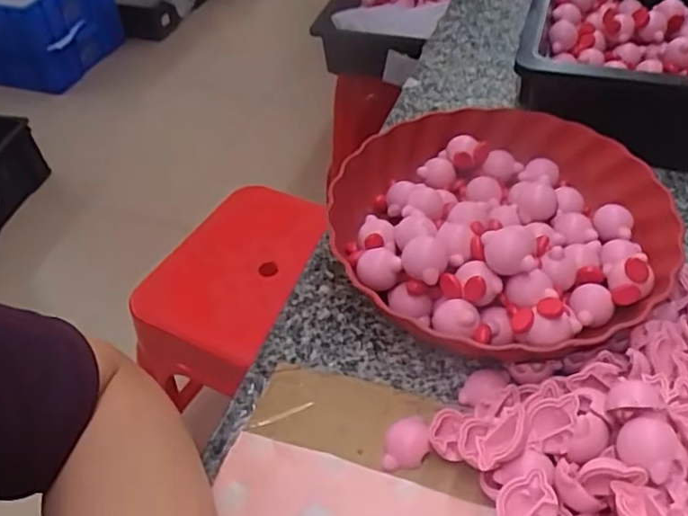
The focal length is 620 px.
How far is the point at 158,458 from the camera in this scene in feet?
1.011

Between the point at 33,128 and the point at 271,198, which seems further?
the point at 33,128

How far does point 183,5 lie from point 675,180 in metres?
1.982

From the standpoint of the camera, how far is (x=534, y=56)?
49.1cm

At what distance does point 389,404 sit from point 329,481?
0.200 ft

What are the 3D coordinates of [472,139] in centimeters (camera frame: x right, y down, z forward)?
(10.5, -9.7, 50.3)

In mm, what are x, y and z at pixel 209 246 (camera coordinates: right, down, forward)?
(-180, -15, 843)

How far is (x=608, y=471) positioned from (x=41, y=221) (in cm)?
174.2

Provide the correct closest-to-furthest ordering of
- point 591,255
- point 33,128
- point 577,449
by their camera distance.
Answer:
point 577,449, point 591,255, point 33,128

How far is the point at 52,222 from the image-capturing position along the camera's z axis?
173.5 centimetres

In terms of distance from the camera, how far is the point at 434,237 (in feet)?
1.285

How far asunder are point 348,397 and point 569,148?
274 mm

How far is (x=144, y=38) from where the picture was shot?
7.029ft

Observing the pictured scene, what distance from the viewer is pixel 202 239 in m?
0.853

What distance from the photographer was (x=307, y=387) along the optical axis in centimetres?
39.5

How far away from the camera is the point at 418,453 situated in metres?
0.351

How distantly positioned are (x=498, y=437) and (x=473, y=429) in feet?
0.050

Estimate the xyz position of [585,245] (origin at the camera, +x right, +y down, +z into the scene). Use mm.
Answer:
(170, -9, 428)

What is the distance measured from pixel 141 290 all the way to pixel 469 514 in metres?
0.585

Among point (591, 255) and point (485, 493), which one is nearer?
point (485, 493)

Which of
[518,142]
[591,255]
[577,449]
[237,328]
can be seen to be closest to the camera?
[577,449]

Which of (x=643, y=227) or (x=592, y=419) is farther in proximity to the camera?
(x=643, y=227)
